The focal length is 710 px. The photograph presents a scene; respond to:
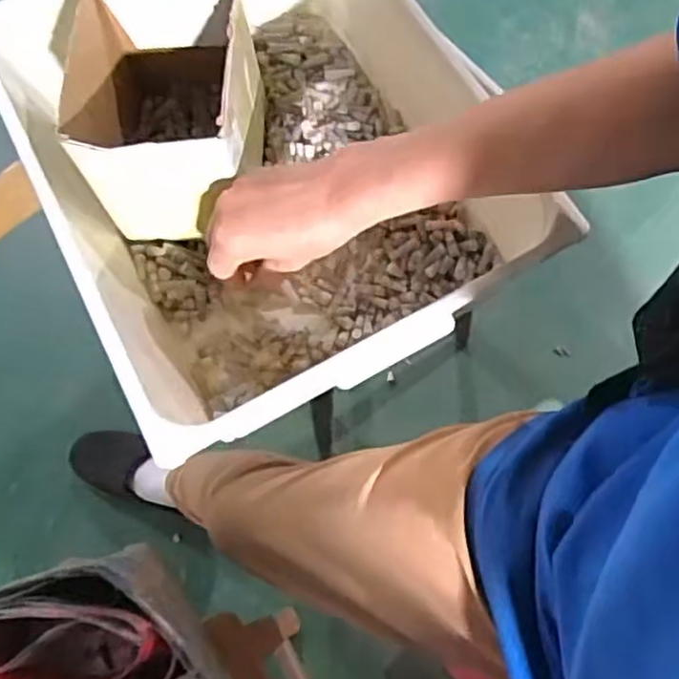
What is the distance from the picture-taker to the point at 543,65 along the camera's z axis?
1356 millimetres

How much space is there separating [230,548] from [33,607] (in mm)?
148

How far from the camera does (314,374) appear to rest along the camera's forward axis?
0.404 metres

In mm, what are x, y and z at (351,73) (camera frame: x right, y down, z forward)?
(11, -228, 589)

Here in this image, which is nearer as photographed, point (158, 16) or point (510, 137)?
point (510, 137)

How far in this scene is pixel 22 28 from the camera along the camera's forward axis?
0.513m

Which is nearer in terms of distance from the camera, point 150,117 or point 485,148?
point 485,148

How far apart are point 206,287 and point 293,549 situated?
0.209 metres

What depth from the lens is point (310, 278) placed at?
53.0 cm

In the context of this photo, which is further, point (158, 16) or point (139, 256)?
point (139, 256)

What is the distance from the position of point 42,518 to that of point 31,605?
57.1 centimetres

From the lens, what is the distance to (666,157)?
345mm

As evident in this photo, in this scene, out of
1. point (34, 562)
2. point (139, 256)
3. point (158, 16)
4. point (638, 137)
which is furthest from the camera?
point (34, 562)

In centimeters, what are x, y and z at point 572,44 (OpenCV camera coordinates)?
(46.2, -58.5, 133.7)

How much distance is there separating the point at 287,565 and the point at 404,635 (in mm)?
101

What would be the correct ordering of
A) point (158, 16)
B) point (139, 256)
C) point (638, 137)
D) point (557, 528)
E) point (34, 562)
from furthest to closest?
point (34, 562)
point (139, 256)
point (158, 16)
point (557, 528)
point (638, 137)

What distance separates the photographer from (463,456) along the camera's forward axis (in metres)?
0.516

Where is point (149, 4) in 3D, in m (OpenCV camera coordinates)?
(-0.131, -0.231, 0.479)

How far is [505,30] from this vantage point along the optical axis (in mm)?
1338

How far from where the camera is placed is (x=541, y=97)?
1.139 feet

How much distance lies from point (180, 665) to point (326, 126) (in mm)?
419

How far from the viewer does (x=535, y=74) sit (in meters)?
1.352

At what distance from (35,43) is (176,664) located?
0.464 m
